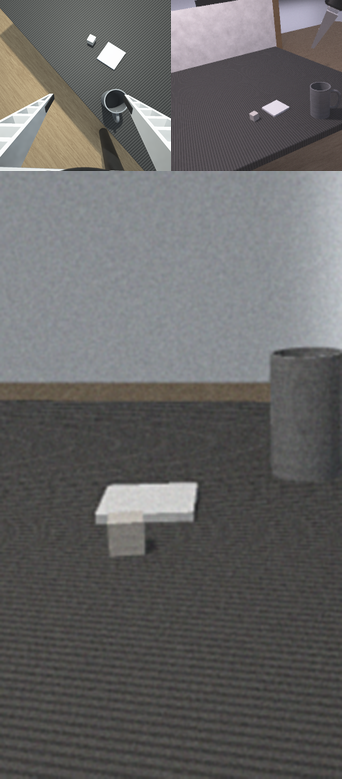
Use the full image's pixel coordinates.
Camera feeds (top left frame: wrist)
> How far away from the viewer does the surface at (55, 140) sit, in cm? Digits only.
112.5
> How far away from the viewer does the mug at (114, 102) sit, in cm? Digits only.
41.2
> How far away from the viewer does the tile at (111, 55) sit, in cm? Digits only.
42.6
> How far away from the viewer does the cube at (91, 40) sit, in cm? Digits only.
41.8
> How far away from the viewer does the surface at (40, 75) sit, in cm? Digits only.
120.0
